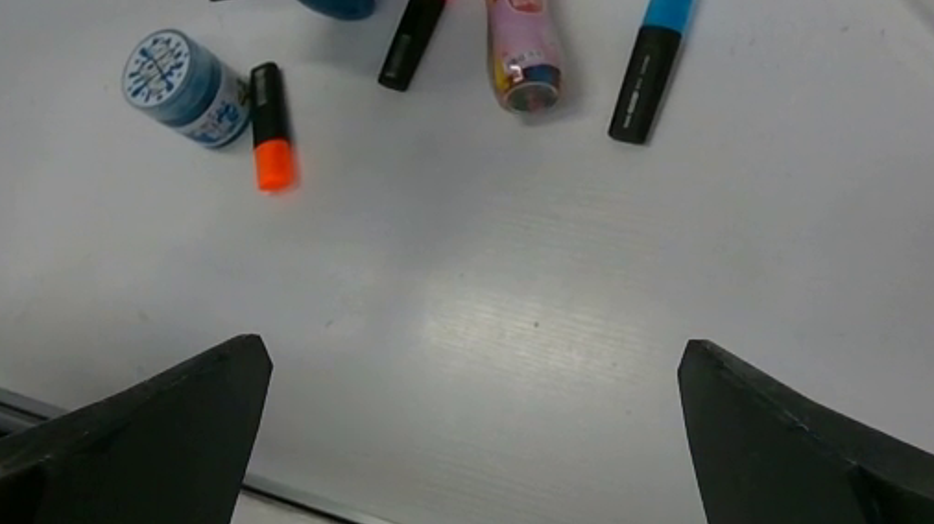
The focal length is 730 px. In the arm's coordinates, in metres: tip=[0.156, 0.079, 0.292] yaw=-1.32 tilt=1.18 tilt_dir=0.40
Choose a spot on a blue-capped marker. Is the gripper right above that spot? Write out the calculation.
Blue-capped marker: at (669, 15)
Going straight down, the gripper lands at: (667, 428)
Offset right in the image ~ 0.020 m
Offset up in the image ~ 0.247 m
Image right, in the arm's axes = (cos(yaw), sin(yaw)) = (cos(-1.32), sin(-1.32)) = (0.248, -0.969)
Image up, in the arm's axes = (-sin(yaw), cos(yaw)) = (0.969, 0.248)
Move = offset right * image right + offset up * image up = 0.020 * (0.248, -0.969) + 0.247 * (0.969, 0.248) = (0.244, 0.042) m
Target = tip + move = (0.156, 0.079) + (0.244, 0.042) = (0.400, 0.121) m
Length of the move = sqrt(0.244**2 + 0.042**2) = 0.248 m
Lined up (within 0.02 m)? 0.248 >= 0.02, so no
